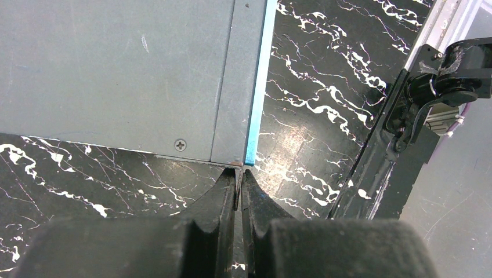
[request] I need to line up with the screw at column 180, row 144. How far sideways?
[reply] left by 2.5cm
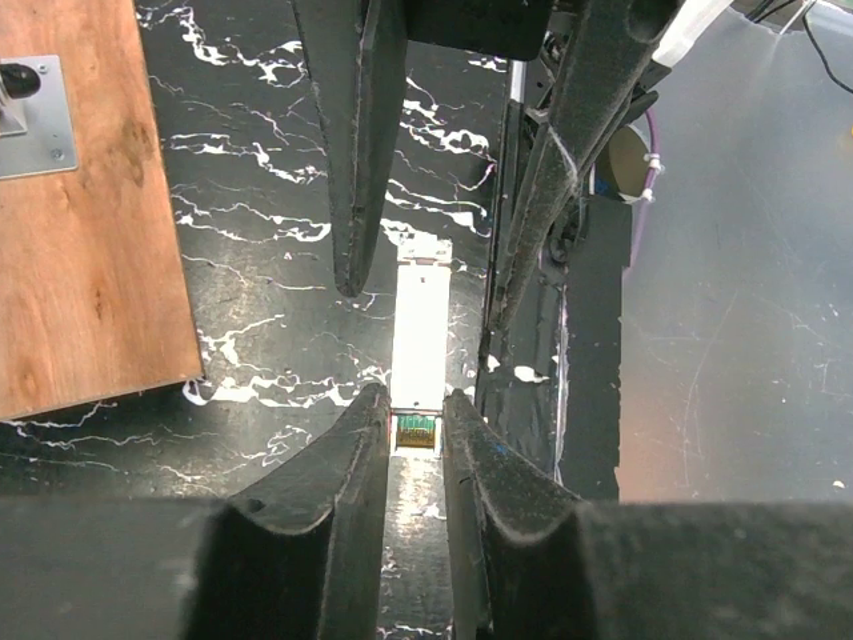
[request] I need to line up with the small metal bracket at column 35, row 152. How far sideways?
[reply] left by 28.1cm
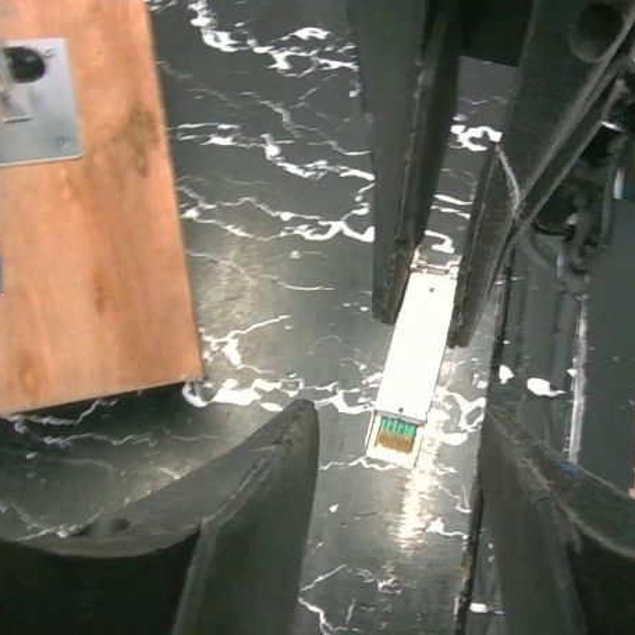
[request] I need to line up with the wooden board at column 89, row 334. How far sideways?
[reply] left by 20.8cm
